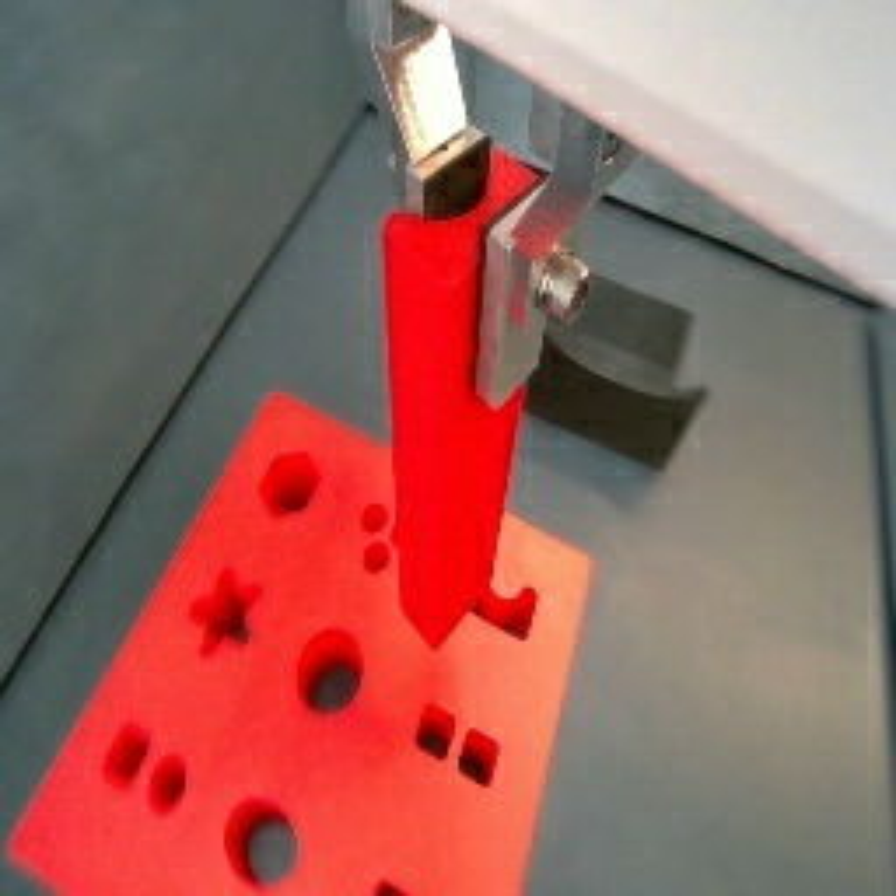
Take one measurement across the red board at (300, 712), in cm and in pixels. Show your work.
Actual size ≈ 22.7 cm
Edge pixels: (139, 626), (530, 836)
Apparent size = sqrt((530 - 139)^2 + (836 - 626)^2) = 444 px
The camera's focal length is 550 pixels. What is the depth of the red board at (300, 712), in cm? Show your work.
Depth = focal length * actual size / apparent size = 550 * 22.7 / 444 = 28.1 cm
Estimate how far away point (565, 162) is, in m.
0.101
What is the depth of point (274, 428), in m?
0.365
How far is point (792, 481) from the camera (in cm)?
43.5
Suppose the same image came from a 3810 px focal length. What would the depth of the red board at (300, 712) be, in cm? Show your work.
Depth = focal length * actual size / apparent size = 3810 * 22.7 / 444 = 194.8 cm
